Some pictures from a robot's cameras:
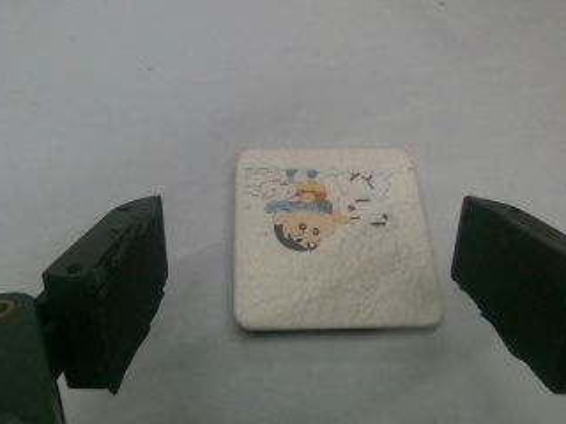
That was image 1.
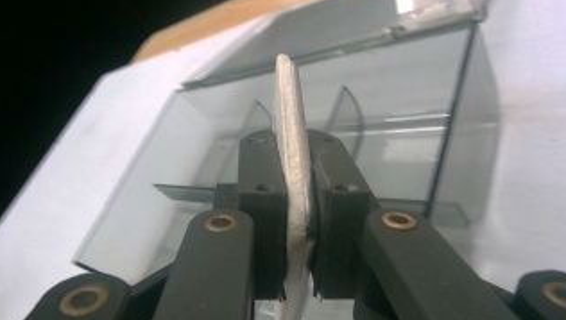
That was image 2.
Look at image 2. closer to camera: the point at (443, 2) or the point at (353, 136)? the point at (353, 136)
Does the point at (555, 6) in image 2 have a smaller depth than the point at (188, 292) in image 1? no
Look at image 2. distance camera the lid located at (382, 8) roughly 10.1 inches
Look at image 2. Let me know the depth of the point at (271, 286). roughly 3.3 inches
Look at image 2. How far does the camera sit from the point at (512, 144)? roughly 6.0 inches
